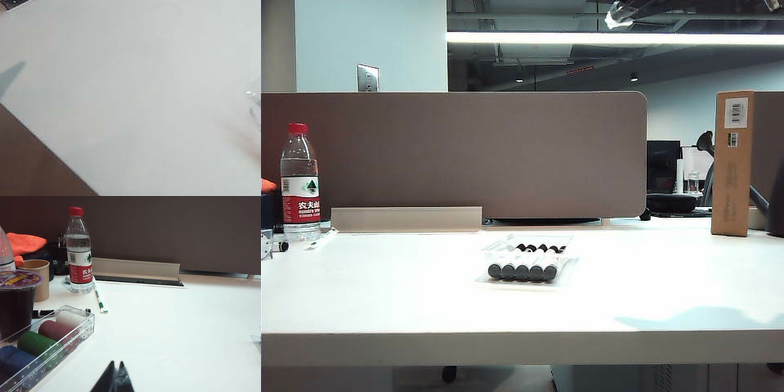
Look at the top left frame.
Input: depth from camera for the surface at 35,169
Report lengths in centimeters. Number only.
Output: 42.7
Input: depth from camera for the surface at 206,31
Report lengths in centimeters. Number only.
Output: 44.8
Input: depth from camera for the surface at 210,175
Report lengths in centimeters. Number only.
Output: 35.1
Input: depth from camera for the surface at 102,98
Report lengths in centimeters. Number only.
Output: 45.1
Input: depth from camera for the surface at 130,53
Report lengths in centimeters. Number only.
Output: 47.4
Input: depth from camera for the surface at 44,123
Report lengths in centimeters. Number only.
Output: 46.2
